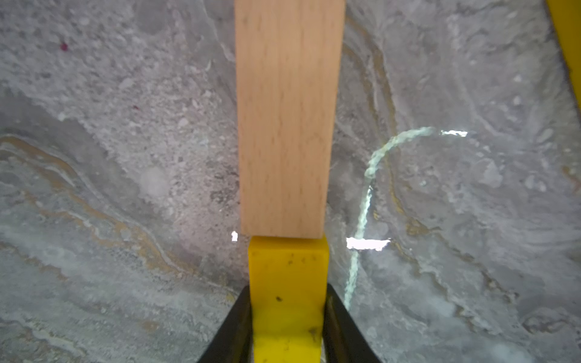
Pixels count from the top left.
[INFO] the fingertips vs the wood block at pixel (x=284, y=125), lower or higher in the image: lower
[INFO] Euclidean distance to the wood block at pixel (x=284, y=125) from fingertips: 0.074 m
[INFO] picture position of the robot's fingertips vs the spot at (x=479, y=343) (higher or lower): higher
